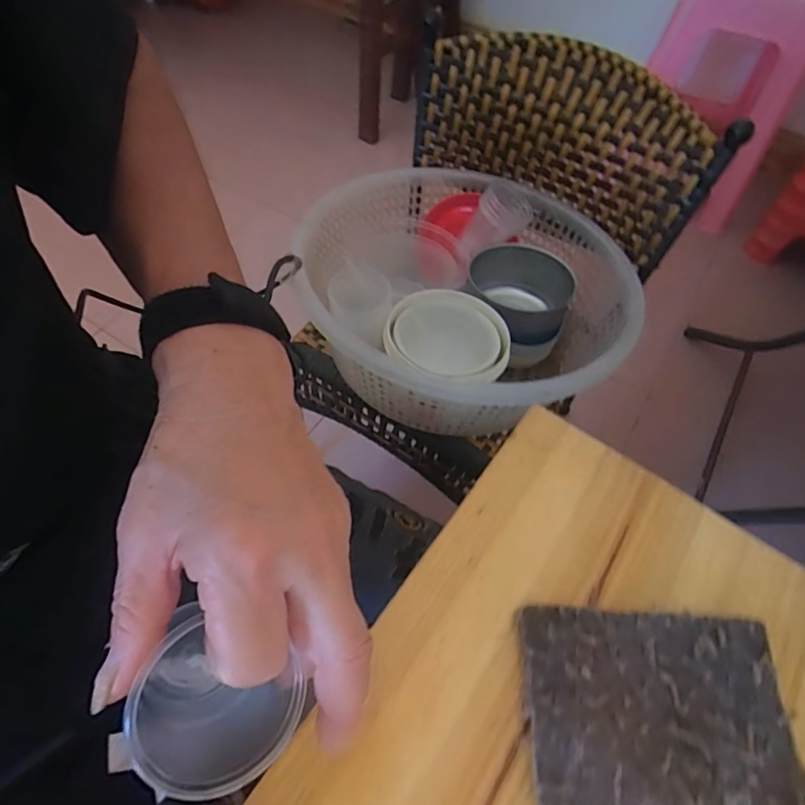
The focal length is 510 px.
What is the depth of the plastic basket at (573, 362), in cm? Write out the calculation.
Opposite edges: (296, 293), (644, 293)
Actual size ≈ 38.9 cm
Size in the image = 644 − 296 = 348 px
Distance = focal length × actual size / size in the image = 510 × 38.9 / 348 = 57.0 cm
